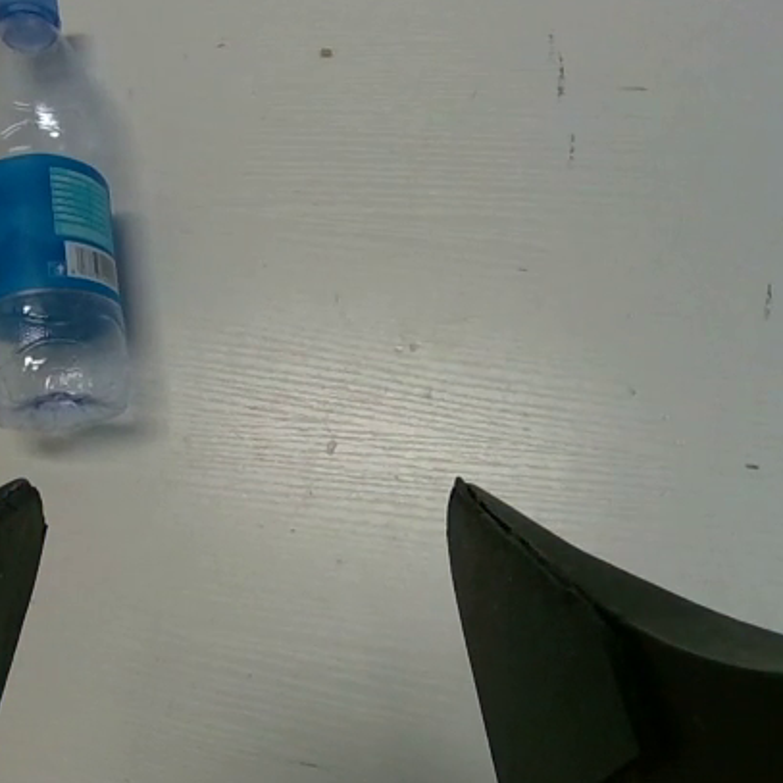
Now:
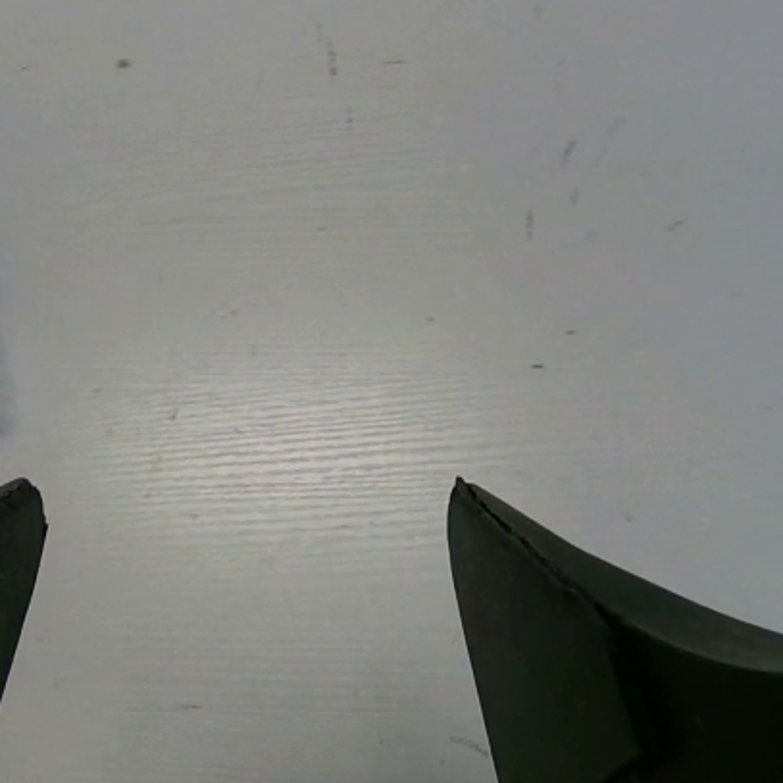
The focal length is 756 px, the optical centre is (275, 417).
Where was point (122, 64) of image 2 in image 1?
[325, 54]
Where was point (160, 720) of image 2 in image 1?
[275, 770]
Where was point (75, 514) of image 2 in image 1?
[215, 536]
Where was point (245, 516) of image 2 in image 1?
[395, 572]
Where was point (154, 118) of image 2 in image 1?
[353, 118]
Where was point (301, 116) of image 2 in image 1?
[517, 137]
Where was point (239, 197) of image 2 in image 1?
[435, 219]
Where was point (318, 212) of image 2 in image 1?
[522, 249]
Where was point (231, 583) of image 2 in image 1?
[370, 642]
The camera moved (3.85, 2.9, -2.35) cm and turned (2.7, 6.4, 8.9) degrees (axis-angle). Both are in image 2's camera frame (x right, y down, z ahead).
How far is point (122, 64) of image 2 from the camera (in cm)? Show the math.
In image 1: (325, 54)
Lens distortion: small
Corrected for the turn = (325, 54) rotated by (-2.7, -6.4, -8.9) degrees = (188, 99)
Shift in x = 188 - 122 = 66 px
Pixels from centre = 188 - 275 = -87 px
Depth = (focal length * move right - pixels from centre * move ahead) / shift = (756 * 3.85 - (-87) * (-2.35)) / 66 = (2910.6 - 204.45) / 66 = 2706.15 / 66 = 41.0 cm
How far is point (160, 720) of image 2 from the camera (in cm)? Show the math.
In image 1: (275, 770)
Lens distortion: small
Corrected for the turn = (275, 770) rotated by (-2.7, -6.4, -8.9) degrees = (249, 817)
Shift in y = 817 - 720 = 97 px
Pixels from centre = 817 - 417 = 400 px
Depth = (focal length * move down - pixels from centre * move ahead) / shift = (756 * 2.9 - 400 * (-2.35)) / 97 = (2192.4 - (-940)) / 97 = 3132.4 / 97 = 32.3 cm
